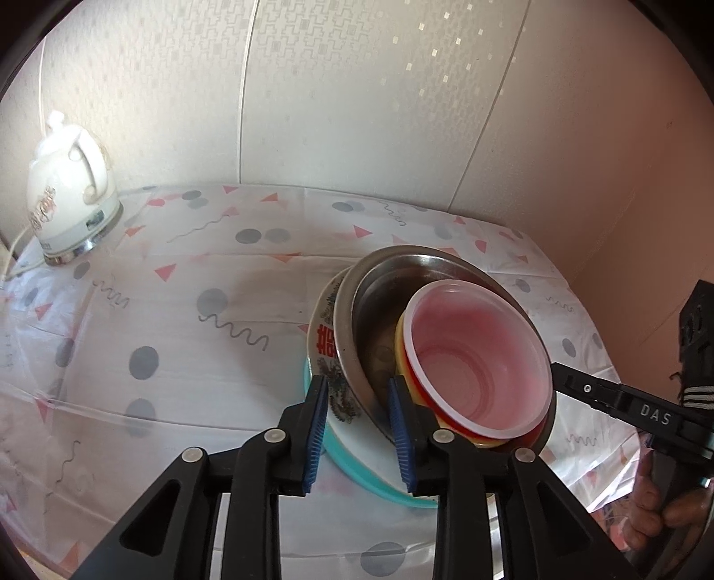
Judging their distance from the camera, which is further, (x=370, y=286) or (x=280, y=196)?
(x=280, y=196)

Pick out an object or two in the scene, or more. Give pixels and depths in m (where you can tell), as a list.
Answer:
- brown wall [647,223]
- white patterned bowl [324,339]: 0.154 m
- patterned tablecloth [201,357]: 0.192 m
- white electric kettle [72,192]
- steel bowl [379,286]: 0.172 m
- translucent pink bowl [482,366]: 0.188 m

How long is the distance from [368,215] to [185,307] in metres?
0.271

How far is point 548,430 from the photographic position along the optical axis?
13.5cm

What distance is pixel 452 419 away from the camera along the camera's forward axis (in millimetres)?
115

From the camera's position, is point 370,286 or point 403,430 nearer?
point 403,430

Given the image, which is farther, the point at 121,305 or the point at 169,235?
the point at 169,235

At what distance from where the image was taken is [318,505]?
14.5 cm

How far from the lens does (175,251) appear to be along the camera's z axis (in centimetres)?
25.3

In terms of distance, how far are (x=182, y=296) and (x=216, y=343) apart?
0.218ft

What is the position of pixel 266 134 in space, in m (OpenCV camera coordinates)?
(-0.129, -0.259, 0.326)

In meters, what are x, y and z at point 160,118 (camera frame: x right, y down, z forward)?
(-0.283, -0.281, 0.246)

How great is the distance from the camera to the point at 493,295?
17.9 cm

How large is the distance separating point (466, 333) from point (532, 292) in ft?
0.811

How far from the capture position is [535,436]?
13.2 centimetres

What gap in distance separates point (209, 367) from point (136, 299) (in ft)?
0.375

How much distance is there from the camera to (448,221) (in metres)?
0.425

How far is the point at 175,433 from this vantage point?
0.149 meters
